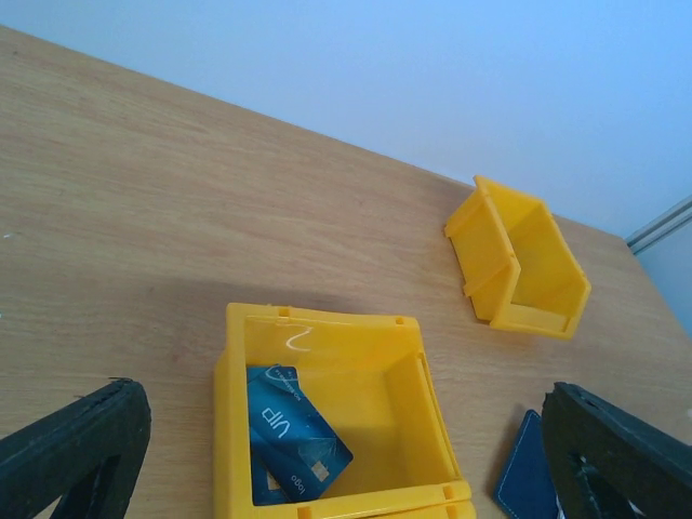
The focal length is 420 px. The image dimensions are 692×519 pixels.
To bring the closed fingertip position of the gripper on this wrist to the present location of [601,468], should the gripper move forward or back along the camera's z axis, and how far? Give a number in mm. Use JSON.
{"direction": "back", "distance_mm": 22}

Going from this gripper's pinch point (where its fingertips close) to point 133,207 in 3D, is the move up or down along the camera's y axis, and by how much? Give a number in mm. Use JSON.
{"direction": "up", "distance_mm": 75}

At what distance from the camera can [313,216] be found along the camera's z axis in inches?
17.62

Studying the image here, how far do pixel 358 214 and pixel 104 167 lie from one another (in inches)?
10.11

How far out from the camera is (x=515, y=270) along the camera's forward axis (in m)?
0.422

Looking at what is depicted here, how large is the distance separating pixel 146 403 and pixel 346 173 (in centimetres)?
45.1

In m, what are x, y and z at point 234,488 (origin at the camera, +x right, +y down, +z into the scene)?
(-0.050, 0.108, 0.195)

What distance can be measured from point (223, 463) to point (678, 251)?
34.45 inches

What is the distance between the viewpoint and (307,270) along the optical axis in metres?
0.399

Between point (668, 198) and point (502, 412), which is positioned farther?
point (668, 198)

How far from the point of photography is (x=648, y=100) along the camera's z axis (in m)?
0.570

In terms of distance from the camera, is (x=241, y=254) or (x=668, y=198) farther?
(x=668, y=198)

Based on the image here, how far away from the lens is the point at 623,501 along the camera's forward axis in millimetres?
77

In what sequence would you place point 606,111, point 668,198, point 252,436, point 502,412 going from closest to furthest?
point 252,436 < point 502,412 < point 606,111 < point 668,198

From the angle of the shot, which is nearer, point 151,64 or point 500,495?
point 500,495

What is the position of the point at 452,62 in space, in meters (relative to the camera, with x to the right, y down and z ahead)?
(0.129, -0.229, 0.495)

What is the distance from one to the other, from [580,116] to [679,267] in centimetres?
39.7

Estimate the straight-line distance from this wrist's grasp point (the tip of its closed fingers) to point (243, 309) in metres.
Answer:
0.168

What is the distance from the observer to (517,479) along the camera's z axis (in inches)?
13.99

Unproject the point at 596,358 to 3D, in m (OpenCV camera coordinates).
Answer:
(0.321, 0.129, 0.531)

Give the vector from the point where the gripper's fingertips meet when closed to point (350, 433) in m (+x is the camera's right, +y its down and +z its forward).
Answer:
(0.006, 0.100, 0.224)

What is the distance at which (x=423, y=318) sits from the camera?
1.416 ft

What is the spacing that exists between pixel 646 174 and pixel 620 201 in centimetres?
6.3

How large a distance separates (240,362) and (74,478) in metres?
0.163

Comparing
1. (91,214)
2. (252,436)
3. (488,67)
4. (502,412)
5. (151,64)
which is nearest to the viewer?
(252,436)

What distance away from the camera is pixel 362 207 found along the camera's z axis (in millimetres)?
497

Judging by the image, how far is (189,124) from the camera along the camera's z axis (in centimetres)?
44.5
